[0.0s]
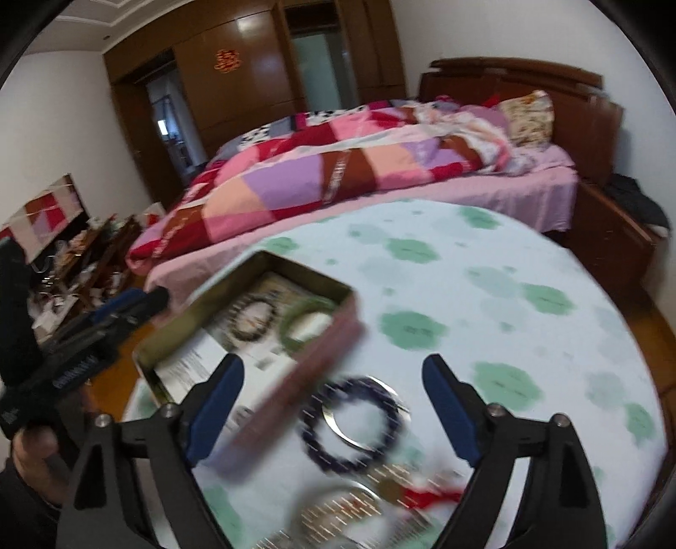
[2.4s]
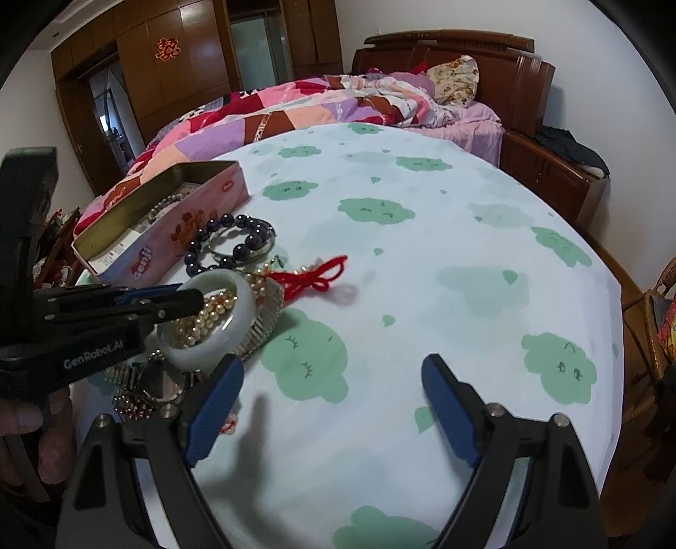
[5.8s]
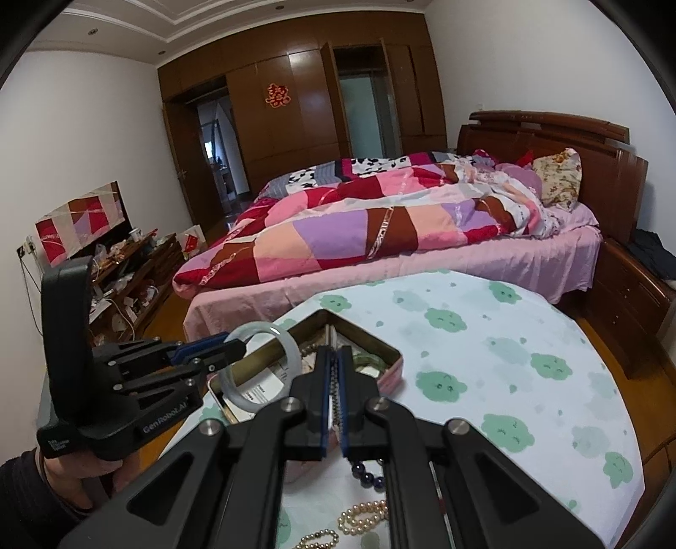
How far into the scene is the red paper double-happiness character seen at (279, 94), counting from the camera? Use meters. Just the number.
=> 2.418
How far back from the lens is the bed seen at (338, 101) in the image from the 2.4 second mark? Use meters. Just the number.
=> 0.867
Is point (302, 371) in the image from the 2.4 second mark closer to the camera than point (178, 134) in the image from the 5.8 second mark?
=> yes
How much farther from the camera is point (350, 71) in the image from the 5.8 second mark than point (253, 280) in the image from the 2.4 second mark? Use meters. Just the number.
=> 2.446
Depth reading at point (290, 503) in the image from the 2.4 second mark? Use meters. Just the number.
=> 0.084
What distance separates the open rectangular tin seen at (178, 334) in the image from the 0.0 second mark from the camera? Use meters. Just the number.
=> 0.253
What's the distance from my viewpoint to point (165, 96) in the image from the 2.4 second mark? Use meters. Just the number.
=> 1.892
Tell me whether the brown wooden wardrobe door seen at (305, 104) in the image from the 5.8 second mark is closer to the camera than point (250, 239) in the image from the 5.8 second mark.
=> no
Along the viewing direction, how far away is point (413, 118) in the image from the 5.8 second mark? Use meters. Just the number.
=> 2.587
